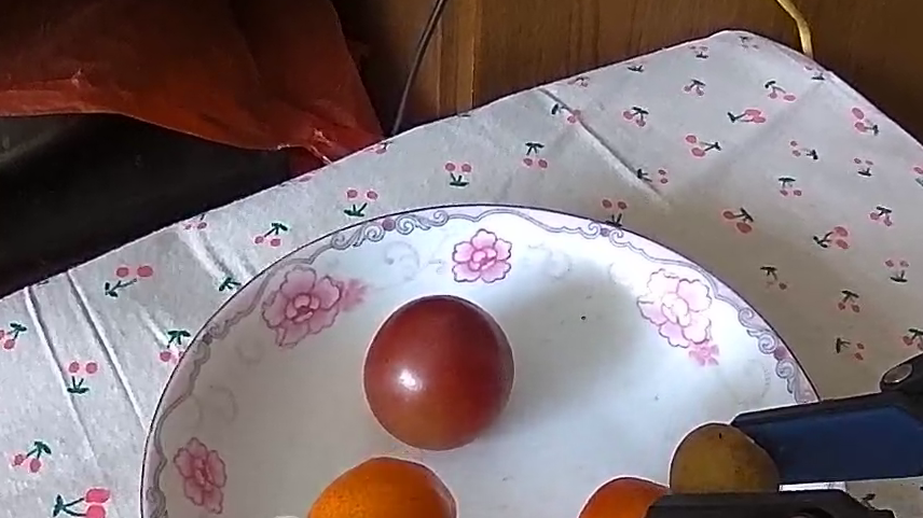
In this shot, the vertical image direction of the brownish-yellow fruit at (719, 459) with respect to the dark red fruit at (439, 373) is down.
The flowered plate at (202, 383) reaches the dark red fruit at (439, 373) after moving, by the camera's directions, 6.4 centimetres right, 0.3 centimetres up and 1.1 centimetres back.
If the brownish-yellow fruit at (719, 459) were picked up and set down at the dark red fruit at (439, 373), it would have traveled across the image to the left.
